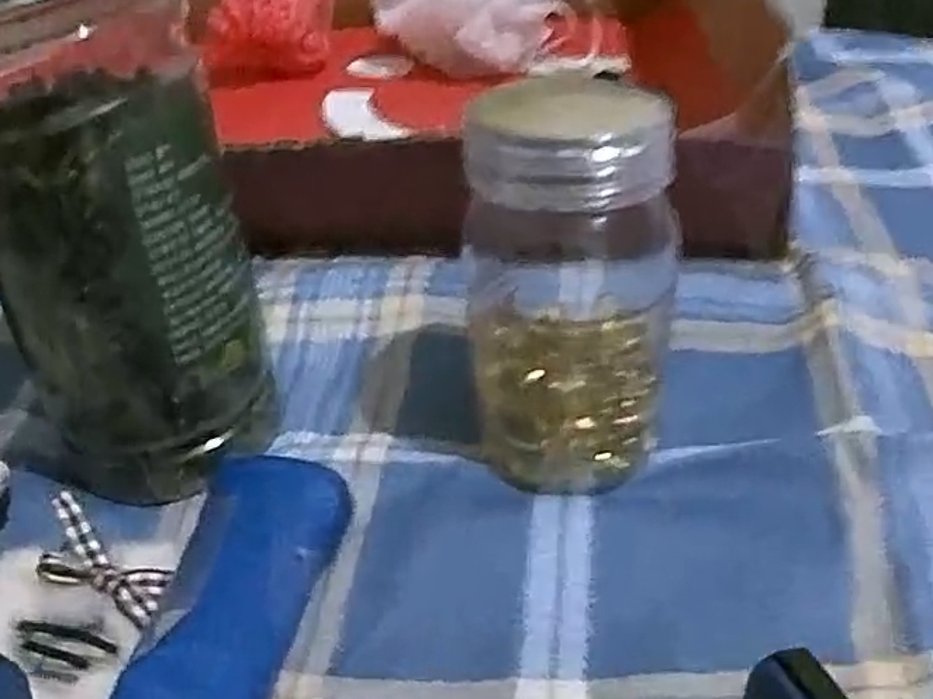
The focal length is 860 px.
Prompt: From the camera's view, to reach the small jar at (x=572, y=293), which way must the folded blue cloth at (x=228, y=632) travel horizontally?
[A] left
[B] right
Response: B

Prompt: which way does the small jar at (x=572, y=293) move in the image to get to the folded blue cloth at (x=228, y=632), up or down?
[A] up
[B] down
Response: B

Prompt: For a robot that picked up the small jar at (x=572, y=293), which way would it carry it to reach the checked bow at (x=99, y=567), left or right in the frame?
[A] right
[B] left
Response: B

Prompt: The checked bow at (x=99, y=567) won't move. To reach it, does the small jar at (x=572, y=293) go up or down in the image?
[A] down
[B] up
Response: A

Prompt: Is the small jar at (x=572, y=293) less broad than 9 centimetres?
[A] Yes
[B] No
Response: A

